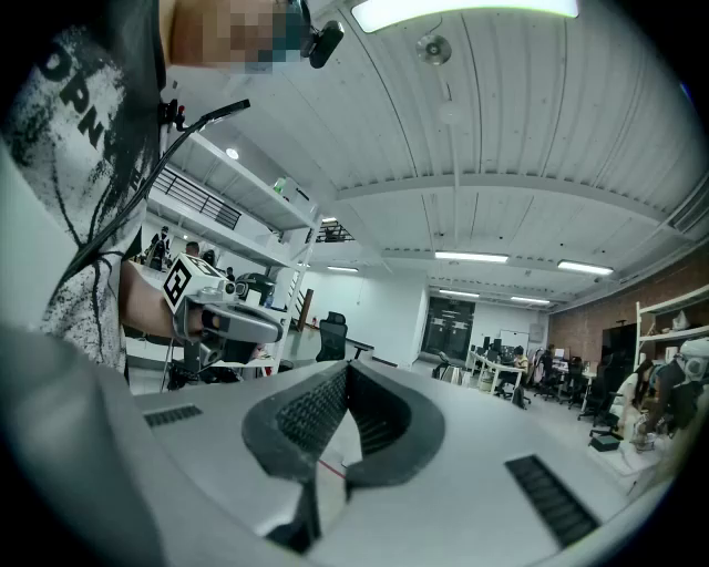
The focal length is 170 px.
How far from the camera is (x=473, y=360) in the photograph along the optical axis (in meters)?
4.811

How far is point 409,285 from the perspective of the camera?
477.3 cm

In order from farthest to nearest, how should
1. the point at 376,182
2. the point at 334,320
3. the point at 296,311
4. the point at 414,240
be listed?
the point at 296,311 > the point at 414,240 > the point at 334,320 > the point at 376,182

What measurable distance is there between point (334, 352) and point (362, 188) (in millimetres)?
2409

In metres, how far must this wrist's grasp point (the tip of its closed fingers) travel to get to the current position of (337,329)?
2.490

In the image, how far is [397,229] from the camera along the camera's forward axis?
3121 mm

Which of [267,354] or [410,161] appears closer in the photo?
[267,354]

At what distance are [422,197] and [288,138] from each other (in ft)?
6.316

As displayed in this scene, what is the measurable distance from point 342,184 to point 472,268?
11.966ft

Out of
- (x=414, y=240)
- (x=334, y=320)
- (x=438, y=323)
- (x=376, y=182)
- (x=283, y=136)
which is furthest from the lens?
(x=438, y=323)

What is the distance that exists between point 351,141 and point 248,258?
1.727m

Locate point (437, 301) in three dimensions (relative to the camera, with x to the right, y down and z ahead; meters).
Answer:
(3.309, 0.912, 6.151)

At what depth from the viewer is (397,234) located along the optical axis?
10.760ft

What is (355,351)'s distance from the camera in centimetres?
445.3

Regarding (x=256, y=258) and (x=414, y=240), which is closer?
(x=256, y=258)

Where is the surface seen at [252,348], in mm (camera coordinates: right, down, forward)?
(-150, 103, 214)

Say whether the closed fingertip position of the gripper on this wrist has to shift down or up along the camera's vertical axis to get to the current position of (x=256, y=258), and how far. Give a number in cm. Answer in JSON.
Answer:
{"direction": "up", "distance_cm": 25.2}

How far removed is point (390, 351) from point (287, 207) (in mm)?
4476

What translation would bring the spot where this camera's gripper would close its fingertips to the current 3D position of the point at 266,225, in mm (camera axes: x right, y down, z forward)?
(-954, -644, 1566)

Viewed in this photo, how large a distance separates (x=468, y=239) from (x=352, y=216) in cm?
215.9

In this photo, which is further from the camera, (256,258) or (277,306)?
(277,306)

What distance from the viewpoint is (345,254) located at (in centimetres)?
478.1

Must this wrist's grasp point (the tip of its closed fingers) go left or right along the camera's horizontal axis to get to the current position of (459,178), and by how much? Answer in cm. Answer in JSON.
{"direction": "right", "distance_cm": 118.2}

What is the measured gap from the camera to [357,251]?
4.571 m

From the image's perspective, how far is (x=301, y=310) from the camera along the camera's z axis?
15.273 ft

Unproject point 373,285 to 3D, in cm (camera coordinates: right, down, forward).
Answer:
(65.5, 20.4, 528.3)

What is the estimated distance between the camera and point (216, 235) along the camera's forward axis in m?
1.015
